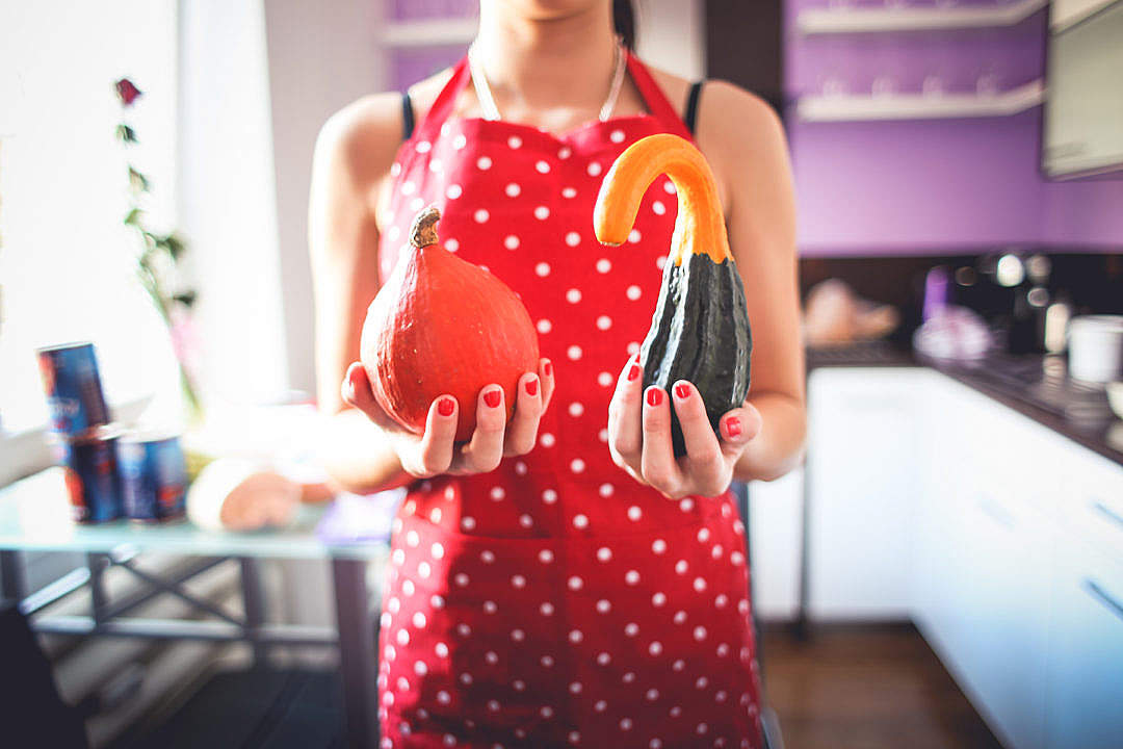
Which is the bigger of the two objects in reality, the soda can located at (94, 475) or the green and orange gourd located at (687, 278)? Answer: green and orange gourd
What length does the white kitchen cabinet located at (862, 491) have? Give it in metres. Roughly is fine. Digits only. Answer: 0.6
Distance of the green and orange gourd located at (687, 278) from the lens? Give it in metres. Roughly is fine. Digits only. Answer: 0.6
Measure the straight-line distance from the wall-mounted shelf located at (920, 106) to the soda can located at (94, 475). Give it in metres. Roughly is fine. Digits only. Answer: 2.2
